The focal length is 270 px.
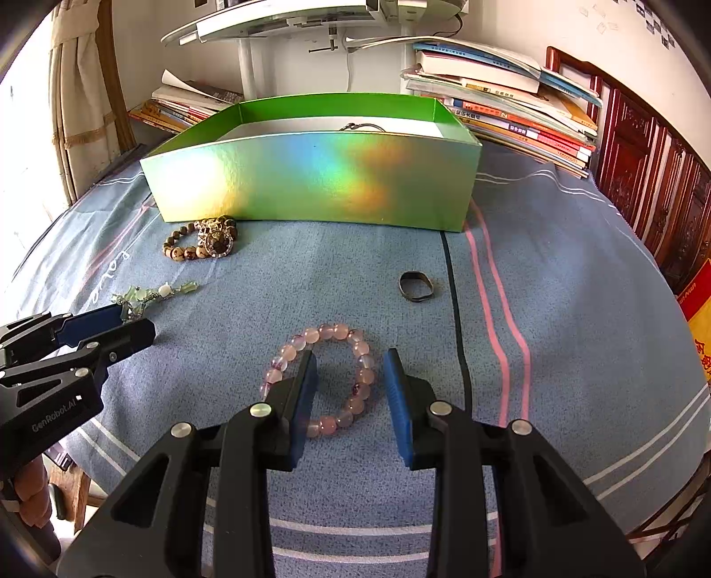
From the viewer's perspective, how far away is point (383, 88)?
1.621 ft

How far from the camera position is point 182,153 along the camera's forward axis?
16.5 cm

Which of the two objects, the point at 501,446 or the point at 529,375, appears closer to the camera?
the point at 501,446

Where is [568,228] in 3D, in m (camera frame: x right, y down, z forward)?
(0.219, -0.060, 0.207)

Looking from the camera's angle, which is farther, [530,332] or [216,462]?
[530,332]

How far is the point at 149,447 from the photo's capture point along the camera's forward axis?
0.094m

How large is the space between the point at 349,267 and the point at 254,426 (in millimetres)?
123

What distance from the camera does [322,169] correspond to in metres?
0.172

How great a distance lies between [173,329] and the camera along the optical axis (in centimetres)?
14.4

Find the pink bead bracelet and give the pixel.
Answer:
(325, 378)

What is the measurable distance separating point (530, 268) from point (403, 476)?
165 millimetres

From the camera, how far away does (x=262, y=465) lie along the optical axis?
0.060 meters

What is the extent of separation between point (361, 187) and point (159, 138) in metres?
0.670

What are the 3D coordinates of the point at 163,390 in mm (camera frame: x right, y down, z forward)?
(-104, 56, 117)

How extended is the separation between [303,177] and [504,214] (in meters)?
0.175

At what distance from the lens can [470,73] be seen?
0.838 feet

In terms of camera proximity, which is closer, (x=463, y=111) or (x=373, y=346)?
(x=373, y=346)

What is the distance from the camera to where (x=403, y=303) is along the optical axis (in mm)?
155
